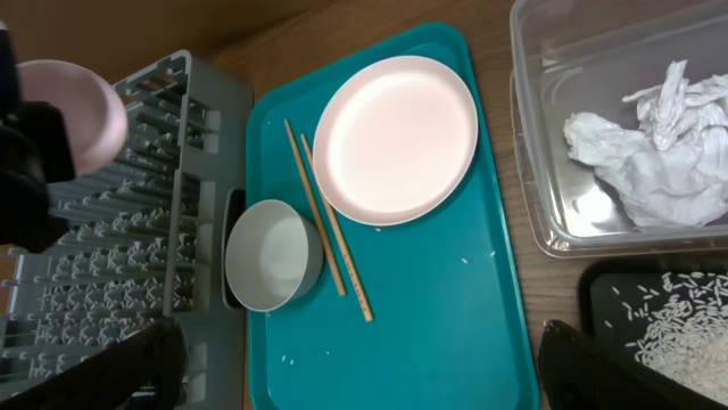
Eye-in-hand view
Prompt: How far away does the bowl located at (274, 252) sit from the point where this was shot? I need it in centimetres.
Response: 45.3 centimetres

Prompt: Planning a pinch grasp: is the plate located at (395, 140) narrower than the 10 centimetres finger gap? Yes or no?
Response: No

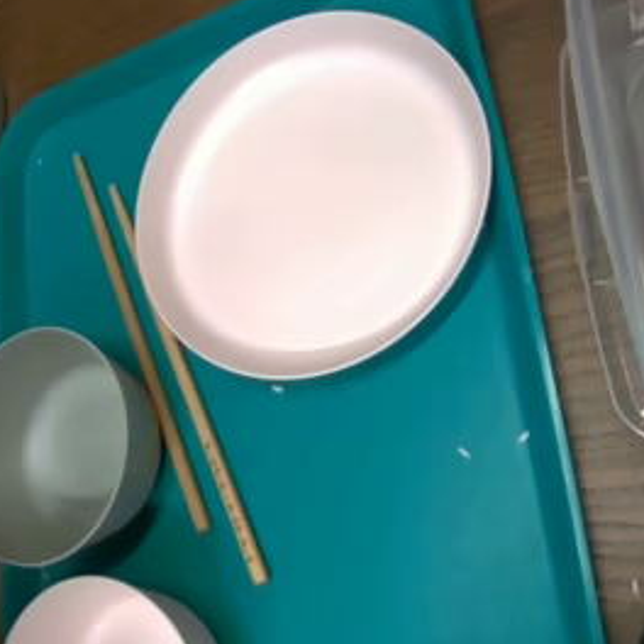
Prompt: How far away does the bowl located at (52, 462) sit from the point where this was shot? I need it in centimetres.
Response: 45.0 centimetres

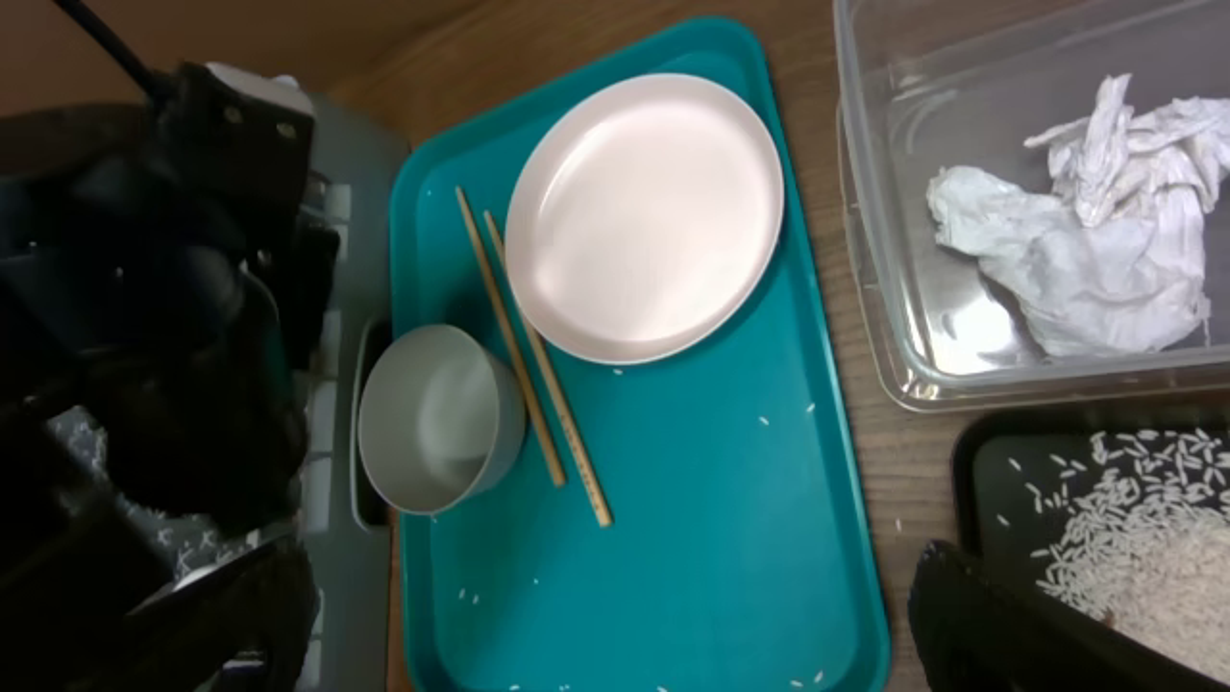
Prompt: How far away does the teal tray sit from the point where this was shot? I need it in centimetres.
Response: 34.2 centimetres

